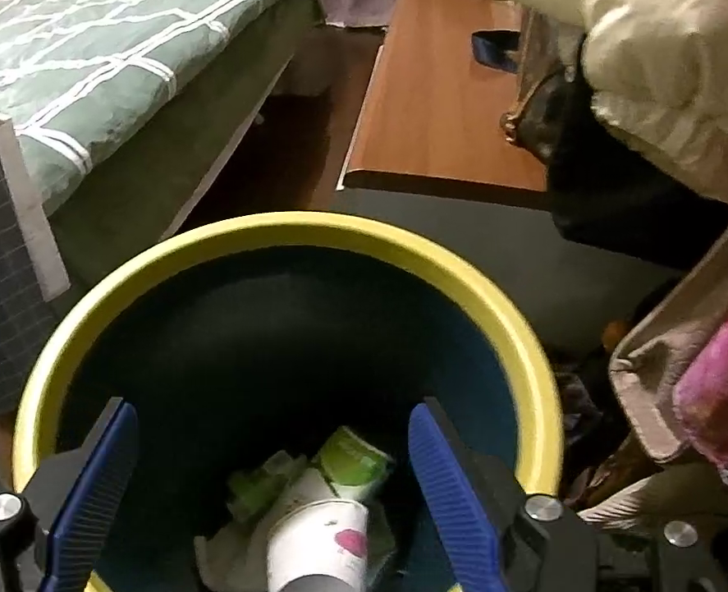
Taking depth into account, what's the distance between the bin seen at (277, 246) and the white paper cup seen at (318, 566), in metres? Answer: approx 0.185 m
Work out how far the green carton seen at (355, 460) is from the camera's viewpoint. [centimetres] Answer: Depth: 33.9 cm.
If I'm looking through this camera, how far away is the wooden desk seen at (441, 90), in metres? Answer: Maybe 0.699 m.
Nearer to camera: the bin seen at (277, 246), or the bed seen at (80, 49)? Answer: The bin is nearer.
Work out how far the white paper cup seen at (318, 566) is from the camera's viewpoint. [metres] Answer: 0.257 m or so.
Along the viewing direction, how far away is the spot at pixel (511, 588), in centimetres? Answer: It's 6.4 cm away.
